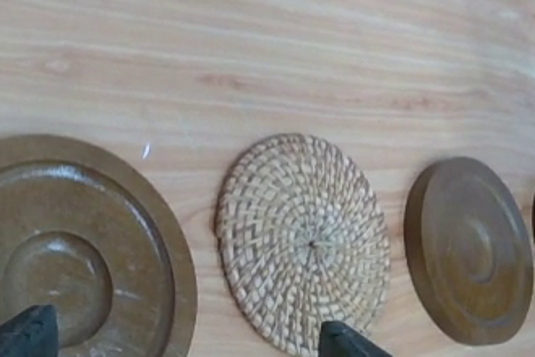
the dark brown coaster near (33, 219) lateral offset from jaws = left by 0.054m
hand lateral shift for the tan woven coaster near (302, 231) = right by 0.051m
the dark brown coaster near (33, 219) distance along gripper axis = 0.066m
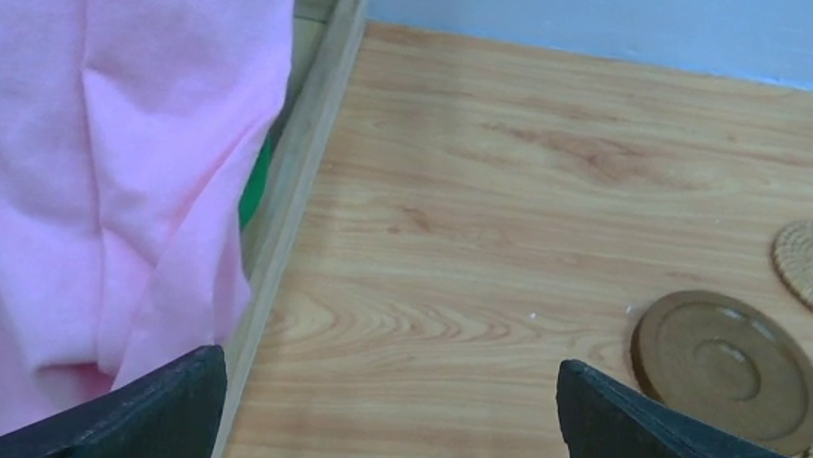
the largest-looking dark coaster near (711, 358) lateral offset from jaws = right by 0.188m
hand lateral shift for the tan woven coaster near (812, 248) = right by 0.301m
the largest-looking dark coaster near (711, 358) distance along gripper axis = 0.111m
